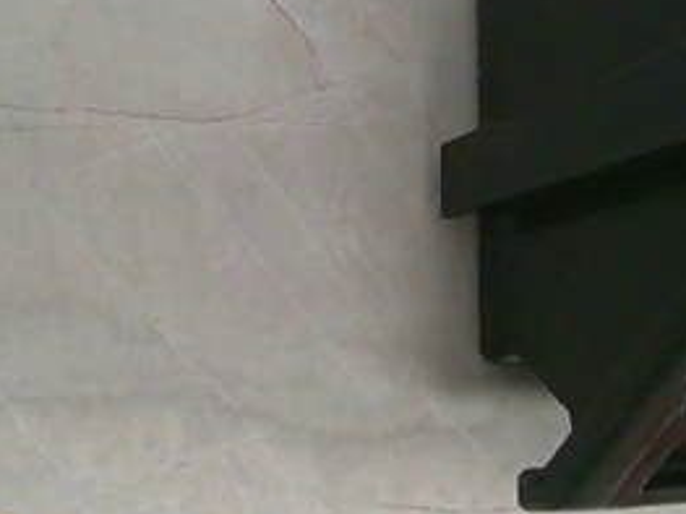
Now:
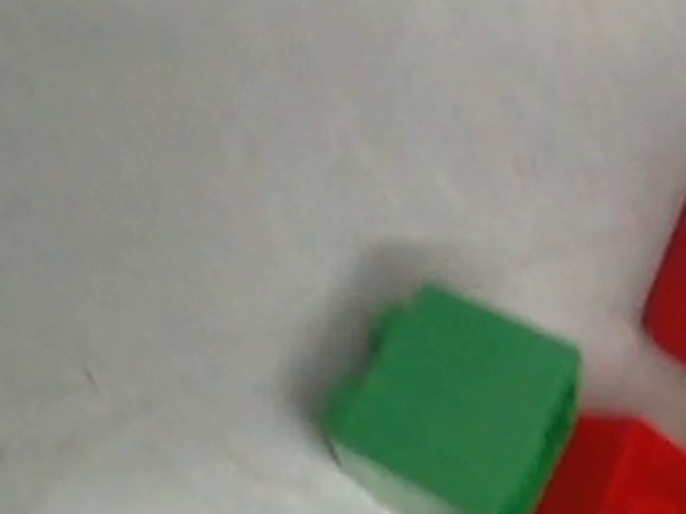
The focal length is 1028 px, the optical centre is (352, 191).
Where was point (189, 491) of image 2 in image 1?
out of view
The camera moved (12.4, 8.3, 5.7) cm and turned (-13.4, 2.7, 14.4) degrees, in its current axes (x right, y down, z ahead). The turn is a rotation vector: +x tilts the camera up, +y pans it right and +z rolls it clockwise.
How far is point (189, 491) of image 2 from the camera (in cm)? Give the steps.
Match in image 1: out of view, so can't triangulate
Estimated depth ≈ 15.9 cm
